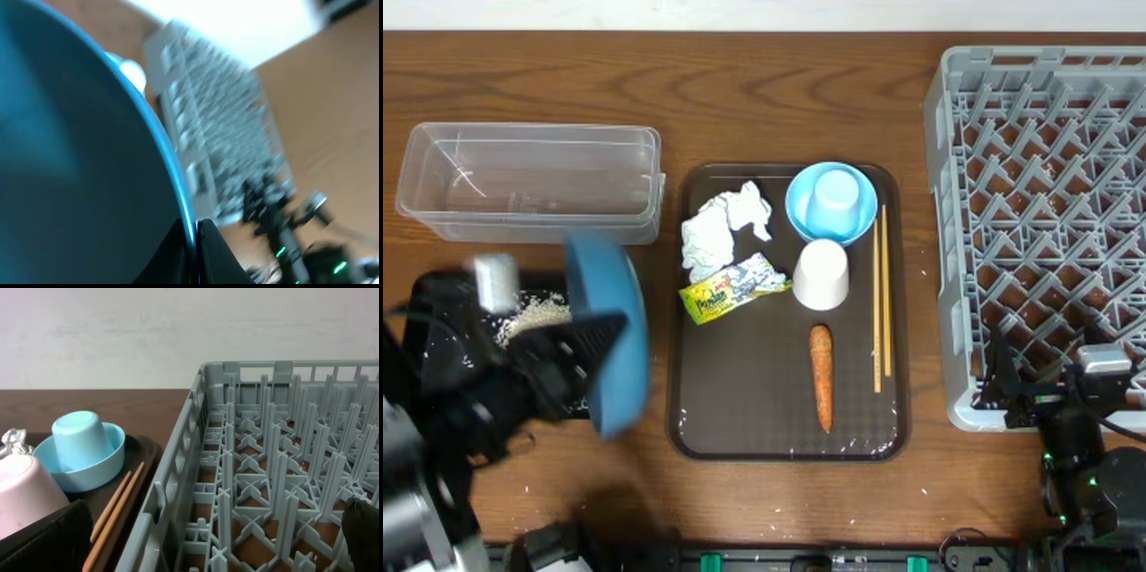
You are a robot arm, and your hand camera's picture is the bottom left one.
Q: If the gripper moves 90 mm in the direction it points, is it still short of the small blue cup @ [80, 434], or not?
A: yes
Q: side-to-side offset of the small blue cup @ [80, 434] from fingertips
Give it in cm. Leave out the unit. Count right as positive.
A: -15.9
